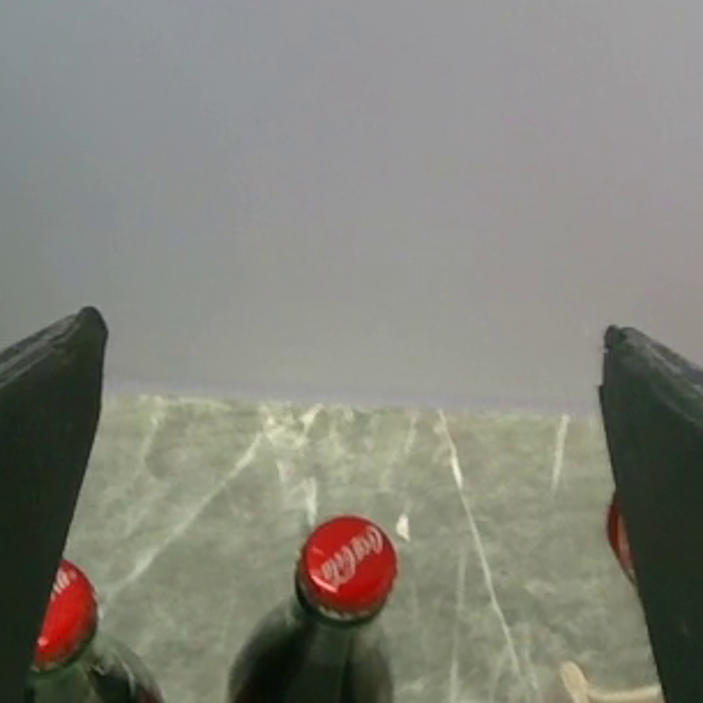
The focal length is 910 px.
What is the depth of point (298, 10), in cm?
41.7
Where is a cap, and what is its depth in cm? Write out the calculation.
Pixel: (351, 563)
Edge pixels: (348, 517), (348, 614)
Size in pixels = 614 - 517 = 97 px
True size ~ 2.6 cm
Depth = focal length * true size / size in pixels = 910 * 2.6 / 97 = 24.4 cm
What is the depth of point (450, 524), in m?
0.575
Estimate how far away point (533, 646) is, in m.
0.527
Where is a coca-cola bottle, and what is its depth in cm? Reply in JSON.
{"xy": [310, 701], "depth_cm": 28.8}
